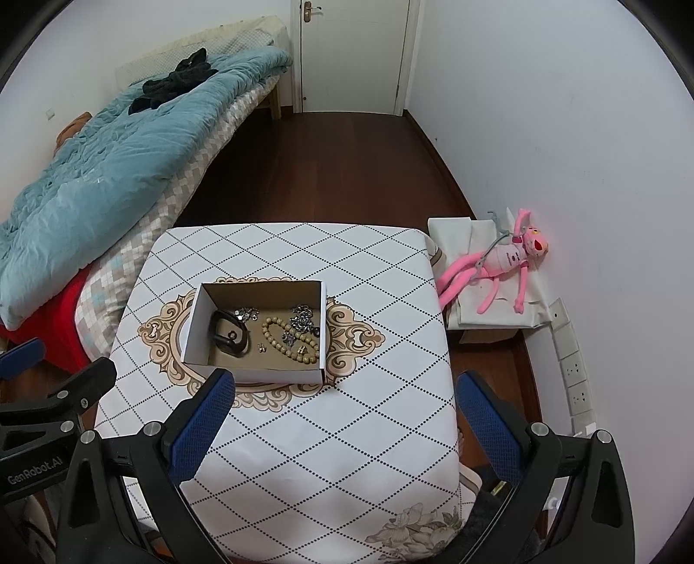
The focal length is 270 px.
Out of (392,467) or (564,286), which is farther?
(564,286)

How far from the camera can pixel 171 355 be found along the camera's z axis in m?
0.34

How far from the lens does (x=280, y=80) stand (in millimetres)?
1541

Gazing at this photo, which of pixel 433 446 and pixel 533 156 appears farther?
pixel 533 156

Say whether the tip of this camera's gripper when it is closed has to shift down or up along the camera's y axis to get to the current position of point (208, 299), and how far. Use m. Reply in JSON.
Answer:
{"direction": "up", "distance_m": 0.030}

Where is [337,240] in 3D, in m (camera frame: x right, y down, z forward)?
(-0.014, -0.098, 0.478)

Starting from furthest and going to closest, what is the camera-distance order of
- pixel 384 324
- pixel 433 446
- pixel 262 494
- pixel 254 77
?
pixel 254 77 → pixel 384 324 → pixel 433 446 → pixel 262 494

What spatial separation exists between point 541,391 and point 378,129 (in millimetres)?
1911

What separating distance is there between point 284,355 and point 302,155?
142.1 cm

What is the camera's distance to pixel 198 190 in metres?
1.24

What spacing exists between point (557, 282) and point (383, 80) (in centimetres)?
197.0

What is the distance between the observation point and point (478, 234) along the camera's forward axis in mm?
826

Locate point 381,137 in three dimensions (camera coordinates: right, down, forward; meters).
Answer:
(0.259, -1.096, 1.625)

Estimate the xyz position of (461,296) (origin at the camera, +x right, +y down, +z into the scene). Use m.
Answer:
(0.334, 0.004, 0.715)

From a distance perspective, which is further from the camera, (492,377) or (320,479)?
(492,377)

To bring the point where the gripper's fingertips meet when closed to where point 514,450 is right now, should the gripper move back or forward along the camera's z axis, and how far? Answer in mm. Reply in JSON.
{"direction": "back", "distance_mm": 70}

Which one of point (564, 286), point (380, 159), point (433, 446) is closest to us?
point (433, 446)

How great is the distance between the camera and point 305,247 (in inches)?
18.36

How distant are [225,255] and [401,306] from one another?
12.60 inches

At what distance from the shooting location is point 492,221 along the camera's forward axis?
0.84 m

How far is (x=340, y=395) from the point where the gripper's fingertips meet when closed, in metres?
0.23

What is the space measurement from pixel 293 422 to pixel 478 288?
0.67 metres

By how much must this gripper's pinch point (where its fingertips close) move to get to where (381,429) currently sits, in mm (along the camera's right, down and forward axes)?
(46, 137, 184)

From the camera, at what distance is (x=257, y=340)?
1.207 feet

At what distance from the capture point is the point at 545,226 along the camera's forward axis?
0.64 m

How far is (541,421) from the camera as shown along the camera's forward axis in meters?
0.62

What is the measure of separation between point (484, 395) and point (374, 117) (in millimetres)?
2325
